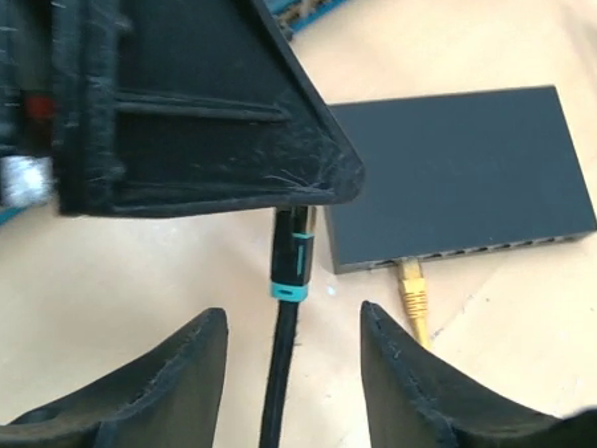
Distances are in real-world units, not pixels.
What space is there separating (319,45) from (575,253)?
21.4 cm

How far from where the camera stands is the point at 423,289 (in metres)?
0.29

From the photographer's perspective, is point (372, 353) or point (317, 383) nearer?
point (372, 353)

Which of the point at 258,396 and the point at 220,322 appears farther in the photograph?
the point at 258,396

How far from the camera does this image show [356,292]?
1.002ft

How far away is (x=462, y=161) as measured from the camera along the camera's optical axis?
311 mm

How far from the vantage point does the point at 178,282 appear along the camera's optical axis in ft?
0.98

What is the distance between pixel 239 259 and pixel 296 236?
15.5cm

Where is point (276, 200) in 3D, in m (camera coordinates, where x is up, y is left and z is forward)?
(0.006, 0.006, 0.140)

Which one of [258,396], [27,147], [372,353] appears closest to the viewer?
[27,147]

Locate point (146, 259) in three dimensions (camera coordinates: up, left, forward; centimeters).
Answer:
(-2.0, 8.7, 30.4)

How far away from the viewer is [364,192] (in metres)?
0.30

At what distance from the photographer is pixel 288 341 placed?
0.545ft

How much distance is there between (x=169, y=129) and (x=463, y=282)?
23.7 cm

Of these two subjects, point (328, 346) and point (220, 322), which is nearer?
point (220, 322)

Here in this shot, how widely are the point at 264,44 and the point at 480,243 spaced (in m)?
0.21

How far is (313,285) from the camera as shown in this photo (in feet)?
1.00

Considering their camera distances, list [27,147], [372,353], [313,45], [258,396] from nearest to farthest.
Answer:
[27,147] < [372,353] < [258,396] < [313,45]

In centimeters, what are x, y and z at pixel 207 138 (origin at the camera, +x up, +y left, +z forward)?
(2.0, 2.2, 12.7)

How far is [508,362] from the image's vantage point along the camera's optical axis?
0.30 meters

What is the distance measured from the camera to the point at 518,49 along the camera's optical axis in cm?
36.9

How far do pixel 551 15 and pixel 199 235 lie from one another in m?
0.30

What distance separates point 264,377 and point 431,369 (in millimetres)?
206
